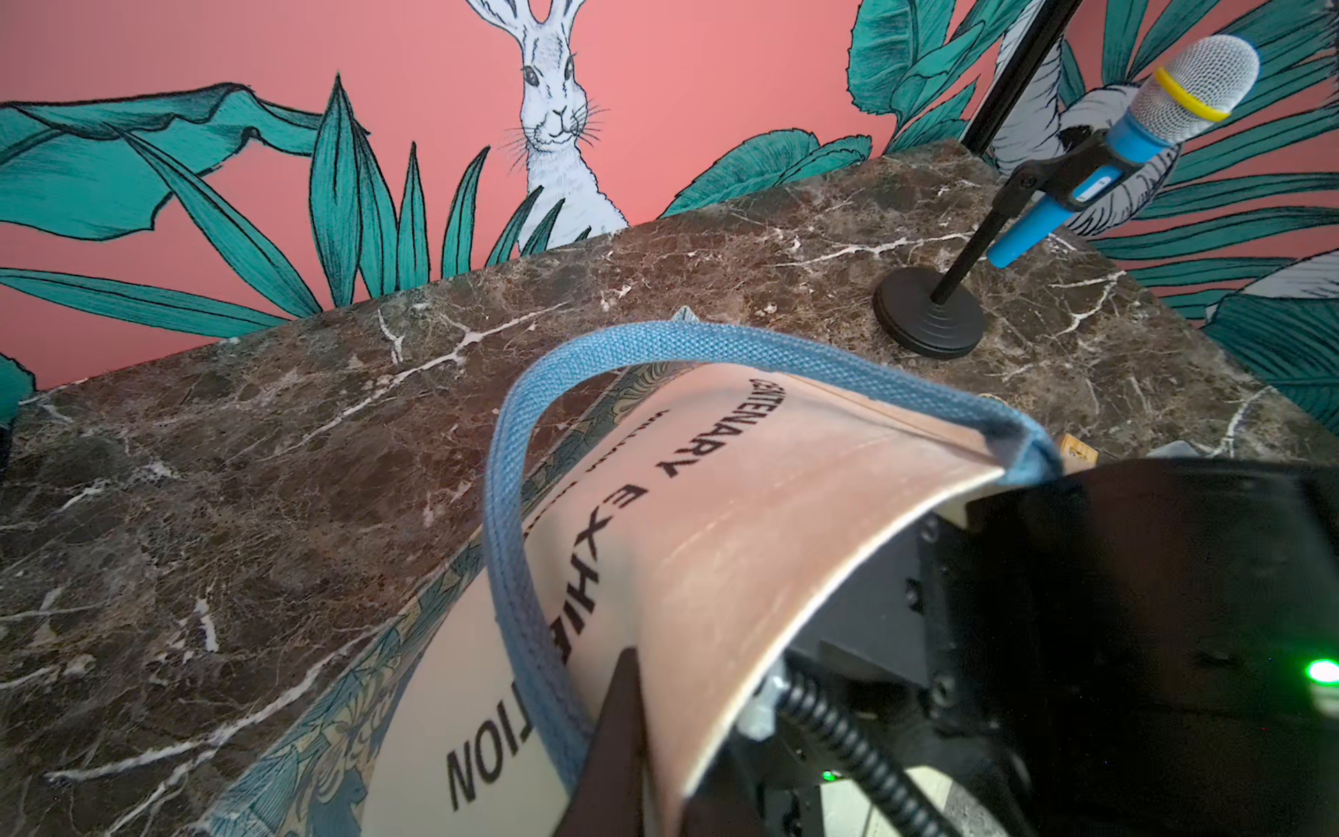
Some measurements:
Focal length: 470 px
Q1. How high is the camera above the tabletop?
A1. 14.5 inches

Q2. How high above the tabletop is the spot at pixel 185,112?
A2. 6.9 inches

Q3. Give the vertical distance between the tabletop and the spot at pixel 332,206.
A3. 3.7 inches

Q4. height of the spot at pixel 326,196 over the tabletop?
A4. 4.1 inches

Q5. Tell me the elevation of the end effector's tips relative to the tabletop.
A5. 10.3 inches

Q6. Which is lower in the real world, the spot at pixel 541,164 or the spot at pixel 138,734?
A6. the spot at pixel 138,734

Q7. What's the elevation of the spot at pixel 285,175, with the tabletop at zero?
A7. 4.9 inches

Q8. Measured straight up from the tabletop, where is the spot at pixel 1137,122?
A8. 8.5 inches

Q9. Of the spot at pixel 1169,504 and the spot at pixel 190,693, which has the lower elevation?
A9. the spot at pixel 190,693

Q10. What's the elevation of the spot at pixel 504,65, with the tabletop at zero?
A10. 6.8 inches

